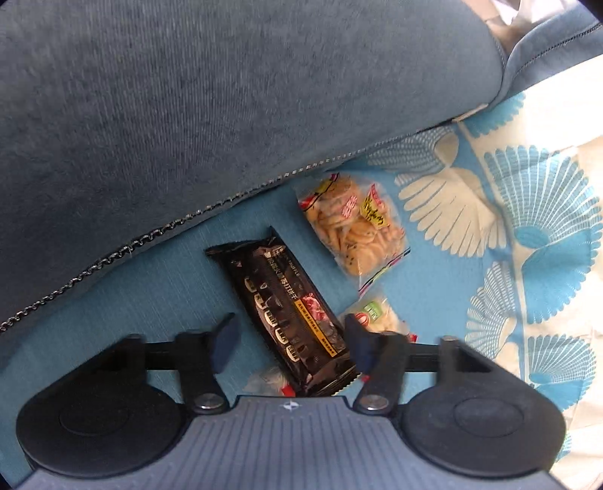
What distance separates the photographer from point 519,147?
23.2cm

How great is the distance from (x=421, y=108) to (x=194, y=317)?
204 millimetres

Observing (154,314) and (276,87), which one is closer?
(276,87)

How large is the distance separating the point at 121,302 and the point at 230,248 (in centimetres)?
8.0

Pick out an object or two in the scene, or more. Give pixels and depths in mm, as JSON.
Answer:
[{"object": "blue patterned cloth", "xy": [425, 286], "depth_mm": 262}, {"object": "black snack pack", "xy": [286, 312], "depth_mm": 162}]

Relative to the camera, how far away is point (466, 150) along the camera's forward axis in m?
0.278

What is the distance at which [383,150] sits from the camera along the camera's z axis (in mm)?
271

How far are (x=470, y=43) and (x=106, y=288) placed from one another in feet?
1.019

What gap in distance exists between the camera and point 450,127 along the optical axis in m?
0.287

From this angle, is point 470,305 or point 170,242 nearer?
point 170,242

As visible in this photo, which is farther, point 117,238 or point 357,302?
point 357,302

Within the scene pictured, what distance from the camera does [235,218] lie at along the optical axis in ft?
0.639

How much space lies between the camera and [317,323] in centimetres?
16.3

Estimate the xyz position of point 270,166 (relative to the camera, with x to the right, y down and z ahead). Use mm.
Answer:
(-11, -40, 129)

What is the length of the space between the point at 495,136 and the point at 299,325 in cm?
31.5

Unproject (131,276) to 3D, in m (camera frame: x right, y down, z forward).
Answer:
(-0.101, 0.016, 0.155)

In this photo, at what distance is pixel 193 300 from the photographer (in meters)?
0.169

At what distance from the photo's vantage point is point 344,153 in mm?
185
